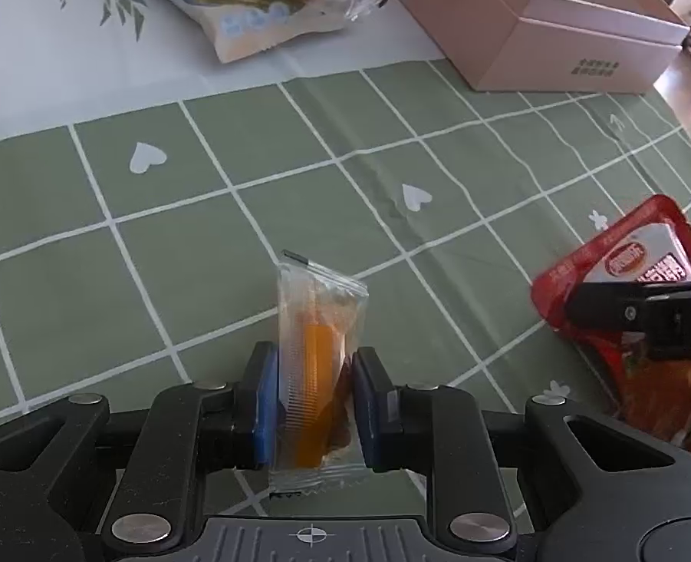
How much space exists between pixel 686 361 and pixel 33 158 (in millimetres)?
244

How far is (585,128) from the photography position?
323 mm

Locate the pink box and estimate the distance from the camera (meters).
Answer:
(537, 22), 0.264 meters

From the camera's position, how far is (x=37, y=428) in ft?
0.264

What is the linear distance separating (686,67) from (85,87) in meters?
3.371

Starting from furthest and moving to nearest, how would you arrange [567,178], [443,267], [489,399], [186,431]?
1. [567,178]
2. [443,267]
3. [489,399]
4. [186,431]

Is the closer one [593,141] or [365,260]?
[365,260]

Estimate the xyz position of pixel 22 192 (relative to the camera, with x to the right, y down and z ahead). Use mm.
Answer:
(-111, -29, 174)

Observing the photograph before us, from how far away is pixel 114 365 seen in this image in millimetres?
158

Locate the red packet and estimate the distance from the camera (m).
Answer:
(637, 253), 0.214 m

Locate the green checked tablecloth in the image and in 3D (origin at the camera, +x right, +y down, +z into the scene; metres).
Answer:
(77, 253), at (-0.087, -0.008, 0.171)

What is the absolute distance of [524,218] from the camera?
256mm

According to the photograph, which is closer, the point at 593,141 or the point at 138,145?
the point at 138,145

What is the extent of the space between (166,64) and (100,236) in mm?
96

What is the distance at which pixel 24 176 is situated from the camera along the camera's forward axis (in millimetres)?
178

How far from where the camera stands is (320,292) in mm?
143

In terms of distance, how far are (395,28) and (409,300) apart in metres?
0.179

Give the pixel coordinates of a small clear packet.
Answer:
(320, 330)

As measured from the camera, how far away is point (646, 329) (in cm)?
18.0

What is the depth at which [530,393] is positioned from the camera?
0.205m

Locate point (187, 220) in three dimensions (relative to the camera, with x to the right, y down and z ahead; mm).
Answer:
(-55, -20, 193)
